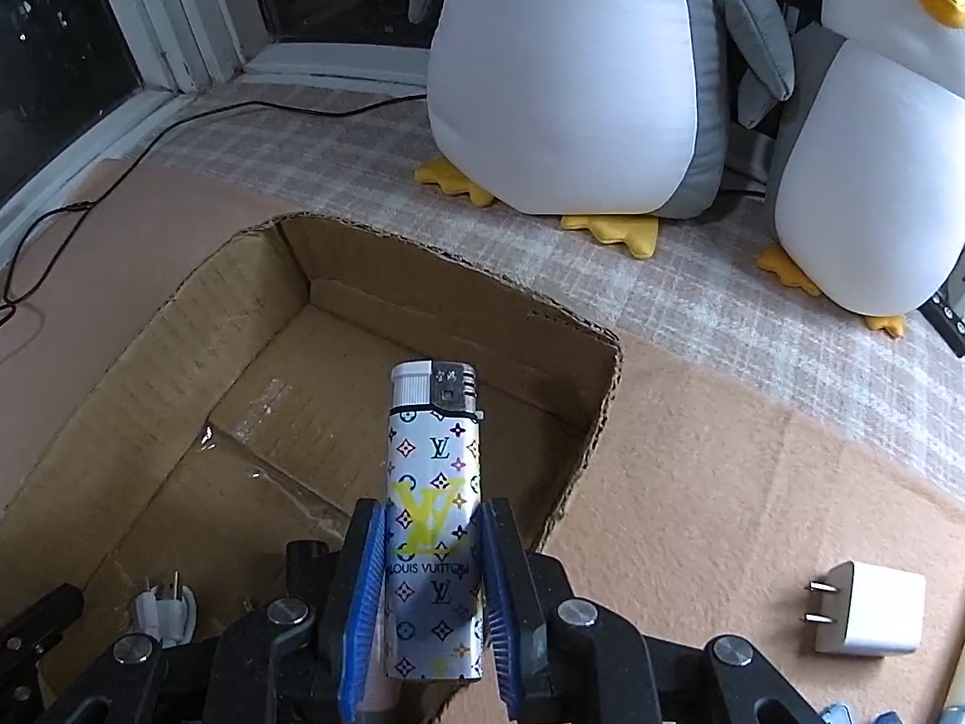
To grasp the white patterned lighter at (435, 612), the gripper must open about 1.9 centimeters.
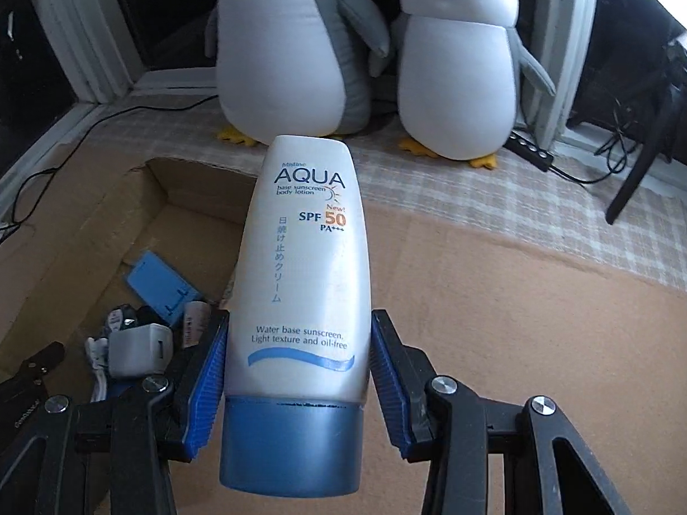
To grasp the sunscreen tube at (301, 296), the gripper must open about 4.4 centimeters.
